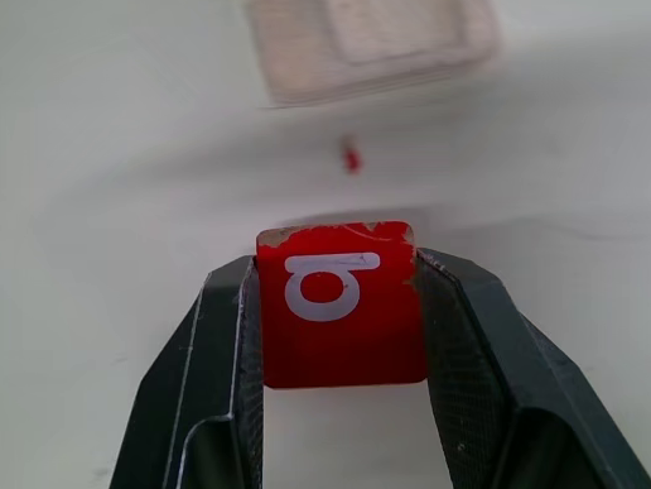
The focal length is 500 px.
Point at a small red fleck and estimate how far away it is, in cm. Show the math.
Position in the image: (352, 157)
Endpoints: (346, 134), (355, 173)
Apparent size = √((355 − 346)² + (173 − 134)²) = 40 px
Actual size ≈ 1.0 cm
Depth = focal length × actual size ÷ apparent size = 500 × 1.0 ÷ 40 = 12.5 cm
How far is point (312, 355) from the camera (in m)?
0.095
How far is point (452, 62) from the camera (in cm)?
13.1
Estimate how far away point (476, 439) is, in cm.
6.6
